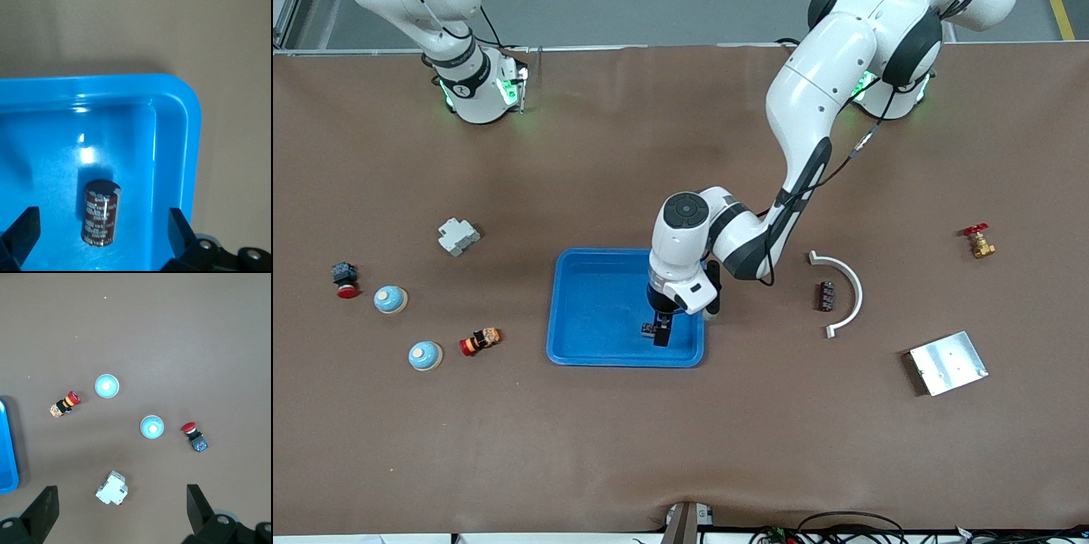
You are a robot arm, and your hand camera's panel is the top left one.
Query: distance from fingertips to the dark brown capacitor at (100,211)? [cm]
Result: 0.7 centimetres
